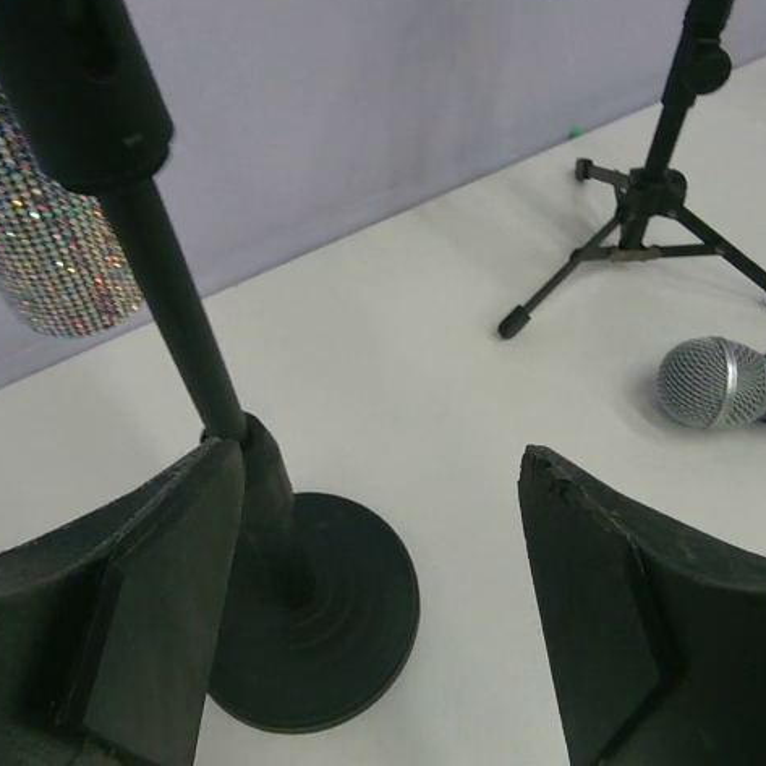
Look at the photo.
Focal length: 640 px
If the gripper moved a little to the left in this view, would it get closer to the tripod @ [650, 191]?
no
If the photo is trimmed a little at a time from the bottom, which of the tripod @ [650, 191] or the microphone @ [714, 384] gets cut off first?
the microphone
With a dark bar growing down from the image's top, would the tripod @ [650, 191] stay uncovered longer than the microphone @ [714, 384]?
no
